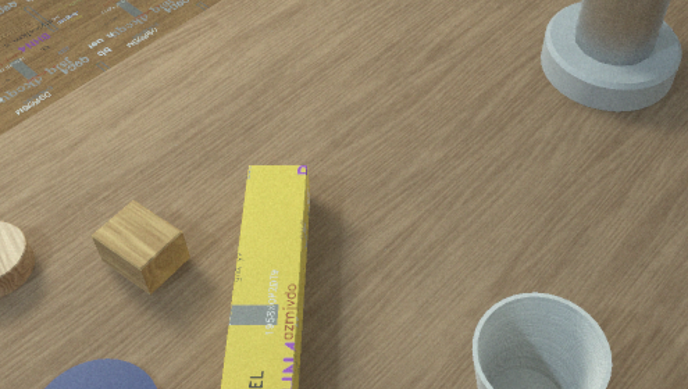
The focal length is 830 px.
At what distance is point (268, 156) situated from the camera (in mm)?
709

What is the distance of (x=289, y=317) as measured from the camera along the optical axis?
1.862 feet

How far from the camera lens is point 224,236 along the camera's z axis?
658 mm

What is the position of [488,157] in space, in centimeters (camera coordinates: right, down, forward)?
(12.4, -3.1, 70.1)

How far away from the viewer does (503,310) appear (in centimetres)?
52.5

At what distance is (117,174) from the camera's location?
0.702 meters

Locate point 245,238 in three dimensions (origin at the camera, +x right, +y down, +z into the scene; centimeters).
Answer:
(-7.2, 3.2, 61.0)

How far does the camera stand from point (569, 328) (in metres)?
0.530

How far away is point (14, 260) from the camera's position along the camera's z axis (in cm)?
62.4

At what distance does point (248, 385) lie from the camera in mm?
538
